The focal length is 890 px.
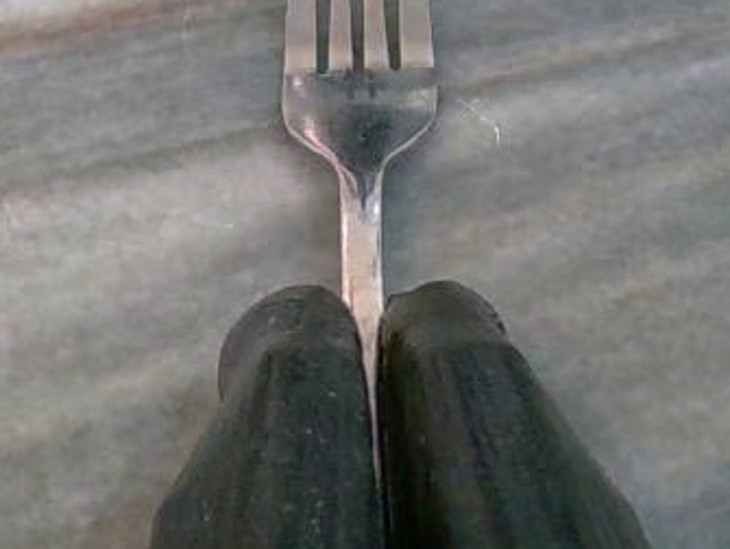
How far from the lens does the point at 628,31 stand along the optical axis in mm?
146

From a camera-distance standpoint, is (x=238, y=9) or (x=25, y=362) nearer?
(x=25, y=362)

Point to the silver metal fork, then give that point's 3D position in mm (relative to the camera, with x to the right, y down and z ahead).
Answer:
(360, 62), at (-1, -35, 141)

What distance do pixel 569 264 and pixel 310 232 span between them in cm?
3.6

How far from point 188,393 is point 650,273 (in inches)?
2.49

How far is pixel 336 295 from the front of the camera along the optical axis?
0.12 metres

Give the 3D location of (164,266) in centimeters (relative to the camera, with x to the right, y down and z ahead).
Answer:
(-2.8, -0.1, 12.1)

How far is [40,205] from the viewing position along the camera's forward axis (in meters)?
0.13

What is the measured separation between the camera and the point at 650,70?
14.1 centimetres

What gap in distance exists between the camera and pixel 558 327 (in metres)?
0.12

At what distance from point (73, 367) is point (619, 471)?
0.07m

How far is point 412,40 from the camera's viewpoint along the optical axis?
0.470 ft

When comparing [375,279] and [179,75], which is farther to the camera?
[179,75]

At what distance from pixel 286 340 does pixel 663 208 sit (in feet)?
0.22

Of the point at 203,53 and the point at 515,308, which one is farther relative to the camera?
the point at 203,53

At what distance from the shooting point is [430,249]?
0.400 ft

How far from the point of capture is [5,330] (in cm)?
11.6

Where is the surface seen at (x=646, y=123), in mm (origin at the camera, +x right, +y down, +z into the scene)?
(42, -23, 134)
